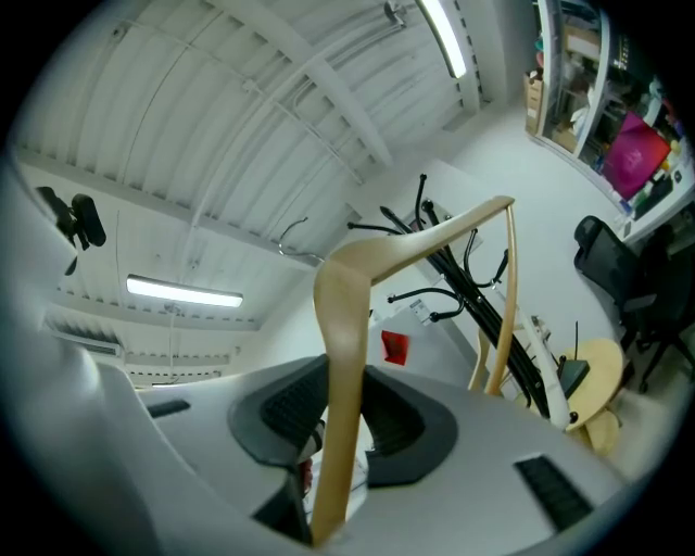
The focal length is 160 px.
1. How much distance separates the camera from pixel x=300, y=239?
Roughly 6.5 feet from the viewpoint.
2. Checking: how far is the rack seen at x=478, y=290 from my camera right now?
Roughly 1.1 feet from the viewpoint.
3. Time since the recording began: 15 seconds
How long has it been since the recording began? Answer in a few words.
15 seconds
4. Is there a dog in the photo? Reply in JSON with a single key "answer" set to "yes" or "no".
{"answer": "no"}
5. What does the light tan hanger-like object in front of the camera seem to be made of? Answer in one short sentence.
It seems to be made of wood.
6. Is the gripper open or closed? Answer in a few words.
Closed on the tan object
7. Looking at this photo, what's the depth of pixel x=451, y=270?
That's 1.2 feet.
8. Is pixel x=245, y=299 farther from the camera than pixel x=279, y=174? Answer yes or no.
Yes
